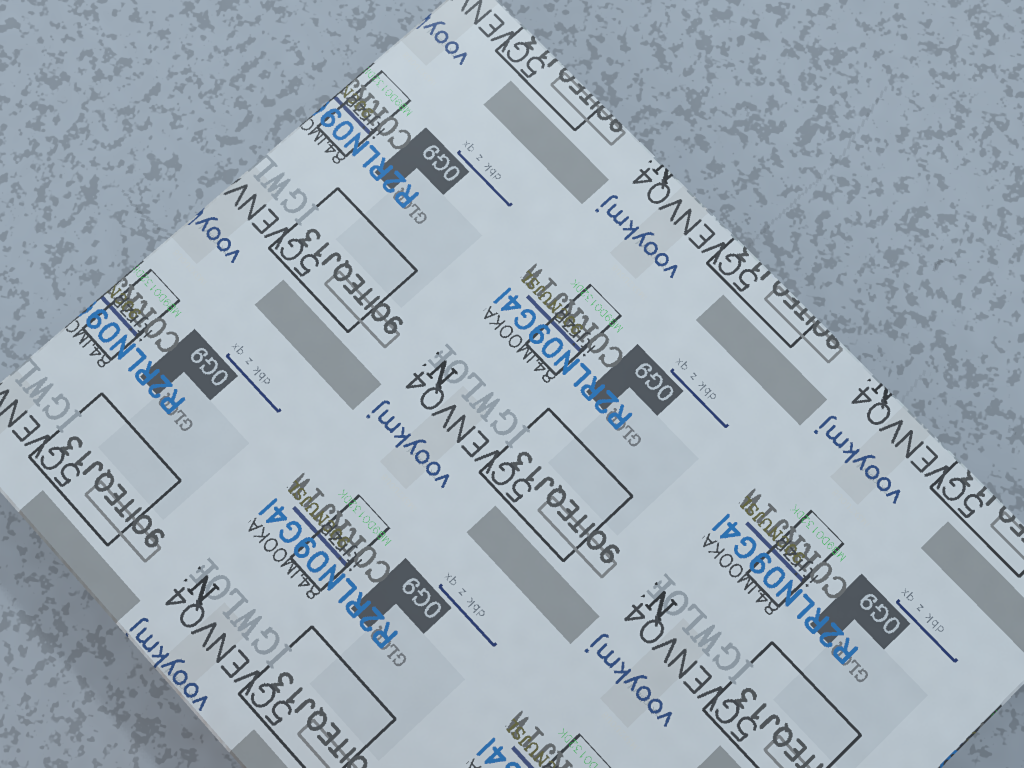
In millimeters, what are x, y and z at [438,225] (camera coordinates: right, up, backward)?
(-18, 39, -394)

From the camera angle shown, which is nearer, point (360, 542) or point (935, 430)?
point (360, 542)

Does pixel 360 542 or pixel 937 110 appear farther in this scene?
pixel 937 110

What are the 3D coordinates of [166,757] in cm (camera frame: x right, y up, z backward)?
(-8.4, -9.1, -39.7)

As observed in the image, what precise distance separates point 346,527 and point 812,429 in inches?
4.43

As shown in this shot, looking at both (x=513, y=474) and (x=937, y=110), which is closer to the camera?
(x=513, y=474)

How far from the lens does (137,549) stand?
1.238 ft

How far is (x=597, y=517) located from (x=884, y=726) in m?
0.081

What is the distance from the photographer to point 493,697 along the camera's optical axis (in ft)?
1.217

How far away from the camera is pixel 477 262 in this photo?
393 millimetres

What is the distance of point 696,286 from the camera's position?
1.285 feet

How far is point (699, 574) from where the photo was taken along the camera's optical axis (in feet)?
1.237

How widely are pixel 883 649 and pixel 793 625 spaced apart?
2.1 cm

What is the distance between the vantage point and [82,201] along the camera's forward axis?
42.6 centimetres

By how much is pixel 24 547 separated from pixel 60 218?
86 millimetres

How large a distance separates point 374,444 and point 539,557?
0.155ft

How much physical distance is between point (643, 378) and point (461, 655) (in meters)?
0.078

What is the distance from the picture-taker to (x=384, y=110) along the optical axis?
15.77 inches

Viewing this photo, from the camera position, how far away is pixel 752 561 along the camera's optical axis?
378mm

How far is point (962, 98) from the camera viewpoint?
0.434 metres

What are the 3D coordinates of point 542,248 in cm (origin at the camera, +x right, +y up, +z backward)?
(0.7, 3.3, -39.3)
